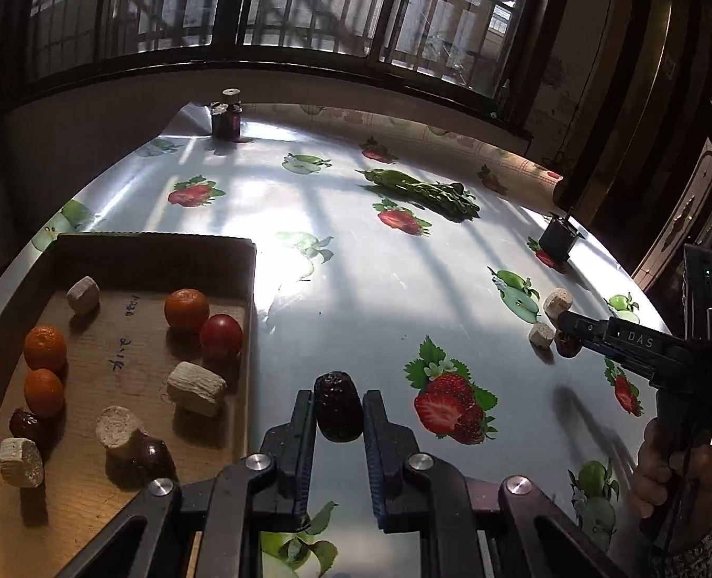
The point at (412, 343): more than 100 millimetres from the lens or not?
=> yes
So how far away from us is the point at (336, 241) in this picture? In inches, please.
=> 13.3 inches
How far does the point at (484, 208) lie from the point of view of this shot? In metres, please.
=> 0.531 metres
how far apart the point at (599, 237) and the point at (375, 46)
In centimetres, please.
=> 130.1 centimetres
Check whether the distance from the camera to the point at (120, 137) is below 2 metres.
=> yes
